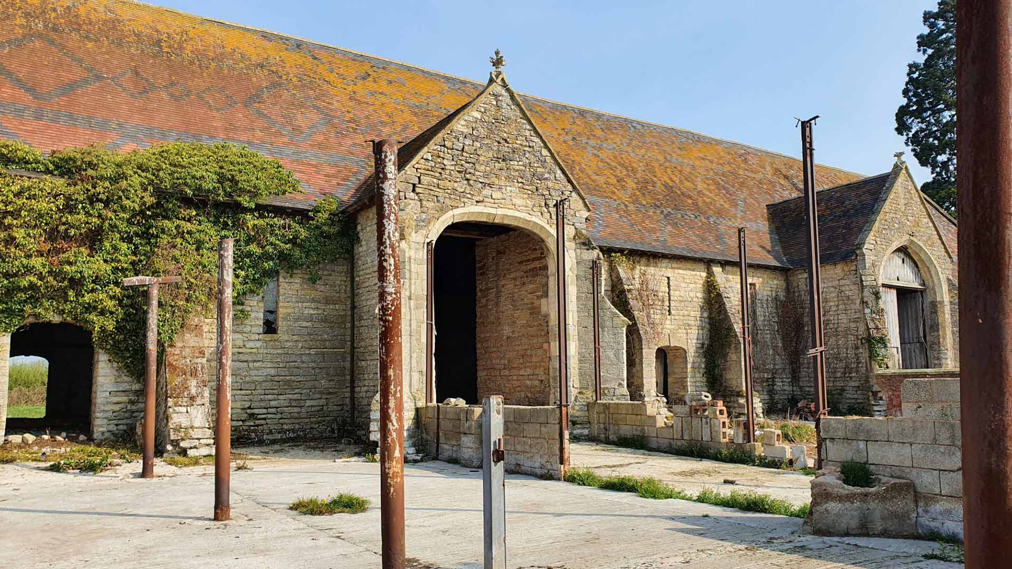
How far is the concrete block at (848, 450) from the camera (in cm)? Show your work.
Edges: (824, 450), (867, 452)
Real size ≈ 39.8 cm
Size in pixels = √((867 − 824)² + (452 − 450)²) = 43 px
Focal length ≈ 740 px
Distance from the camera = focal length × real size / size in pixels = 740 × 39.8 / 43 = 684.9 cm
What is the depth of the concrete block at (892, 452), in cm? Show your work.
Edges: (868, 452), (912, 455)
Real size ≈ 38.3 cm
Size in pixels = √((912 − 868)² + (455 − 452)²) = 44 px
Distance from the camera = focal length × real size / size in pixels = 740 × 38.3 / 44 = 644.1 cm
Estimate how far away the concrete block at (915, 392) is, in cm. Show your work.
Edges: (900, 390), (932, 390)
Real size ≈ 26.8 cm
Size in pixels = 932 − 900 = 32 px
Distance from the camera = focal length × real size / size in pixels = 740 × 26.8 / 32 = 619.8 cm
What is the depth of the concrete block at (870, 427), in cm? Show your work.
Edges: (846, 425), (888, 427)
Real size ≈ 37.3 cm
Size in pixels = √((888 − 846)² + (427 − 425)²) = 42 px
Distance from the camera = focal length × real size / size in pixels = 740 × 37.3 / 42 = 657.2 cm
